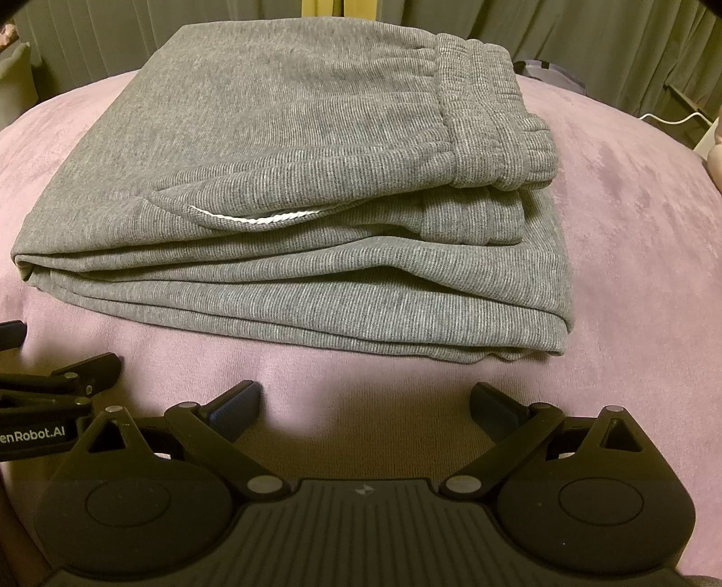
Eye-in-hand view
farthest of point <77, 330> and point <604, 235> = Point <604, 235>
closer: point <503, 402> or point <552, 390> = Point <503, 402>
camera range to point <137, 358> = 0.15m
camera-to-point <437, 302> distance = 0.13m
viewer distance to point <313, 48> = 0.19m
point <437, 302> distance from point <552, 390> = 0.08m
